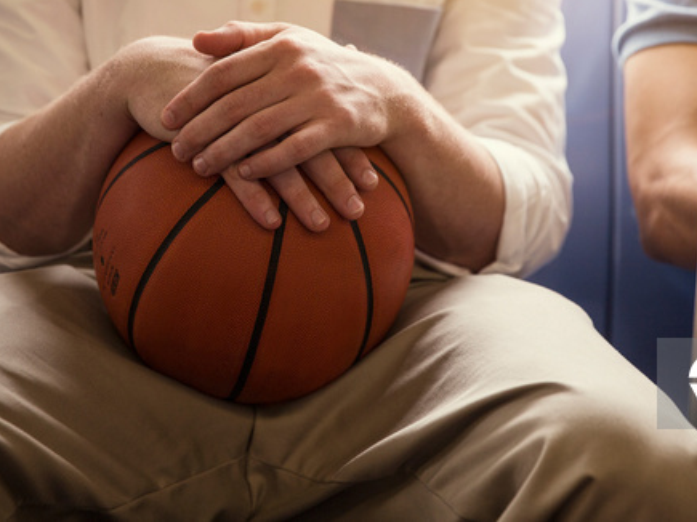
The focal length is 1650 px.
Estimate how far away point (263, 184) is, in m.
1.227
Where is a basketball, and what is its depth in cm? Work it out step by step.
Pixel: (244, 279)
Endpoints: (93, 250), (398, 305)
Apparent size = √((398 − 93)² + (305 − 250)²) = 310 px
True size ≈ 22.6 cm
Distance from the camera = focal length × true size / apparent size = 1650 × 22.6 / 310 = 120.3 cm
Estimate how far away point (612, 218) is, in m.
1.766
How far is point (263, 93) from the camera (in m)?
1.247
